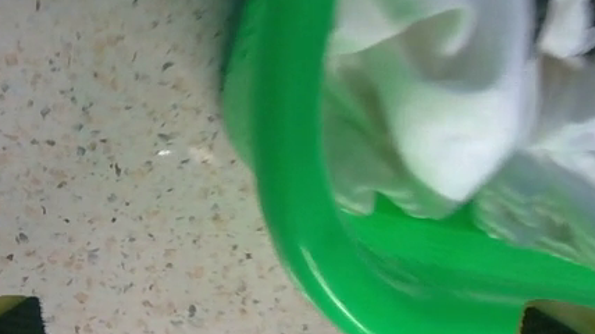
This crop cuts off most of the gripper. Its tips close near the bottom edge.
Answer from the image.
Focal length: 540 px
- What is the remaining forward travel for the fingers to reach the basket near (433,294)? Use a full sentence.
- The basket lies ahead of the gripper tips, along the gripper axis, by 1.5 inches.
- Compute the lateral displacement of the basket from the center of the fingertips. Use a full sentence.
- The side offset from the fingertips to the basket works out to 1.6 inches to the right.
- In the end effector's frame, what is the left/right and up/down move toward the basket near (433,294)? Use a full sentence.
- The sideways and vertical offset from the gripper's axis to the basket near (433,294) is 1.6 inches to the right and 1.1 inches down.
